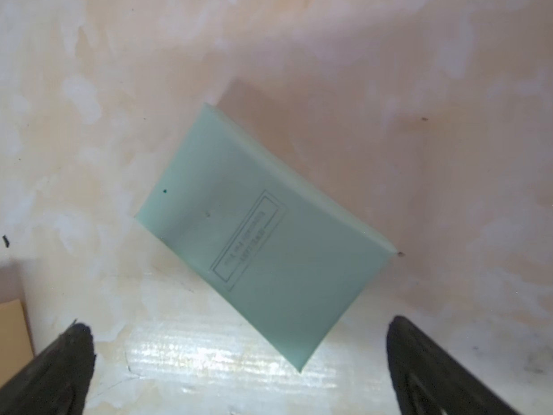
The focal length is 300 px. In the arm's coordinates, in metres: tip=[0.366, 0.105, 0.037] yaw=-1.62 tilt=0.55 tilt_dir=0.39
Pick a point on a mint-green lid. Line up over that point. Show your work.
Mint-green lid: at (263, 243)
Going straight down, the gripper lands at: (259, 303)
Offset right in the image ≈ 0.001 m
Offset up in the image ≈ 0.023 m
Image right, in the arm's axes = (cos(yaw), sin(yaw)) = (cos(-1.62), sin(-1.62)) = (-0.049, -0.999)
Image up, in the arm's axes = (-sin(yaw), cos(yaw)) = (0.999, -0.049)
Move = offset right × image right + offset up × image up = 0.001 × (-0.049, -0.999) + 0.023 × (0.999, -0.049) = (0.023, -0.002) m
Target = tip + move = (0.366, 0.105) + (0.023, -0.002) = (0.389, 0.103) m
Distance to move = √(0.023² + (-0.002)²) = 0.023 m
Lined up before the move (within 0.02 m)? 0.023 ≥ 0.02, so no
